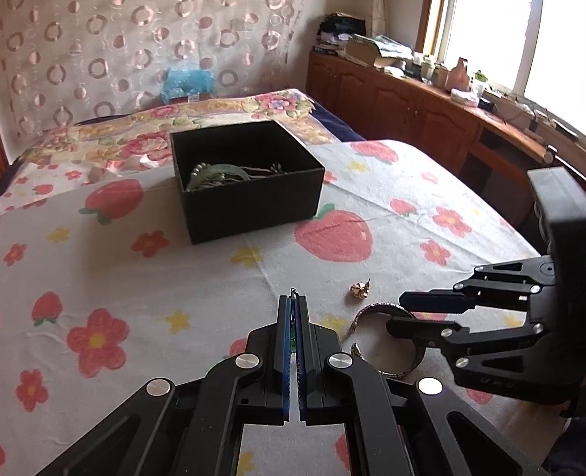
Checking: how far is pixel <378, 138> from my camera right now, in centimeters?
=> 161.4
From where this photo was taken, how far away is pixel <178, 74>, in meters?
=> 1.625
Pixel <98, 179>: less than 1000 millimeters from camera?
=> Yes.
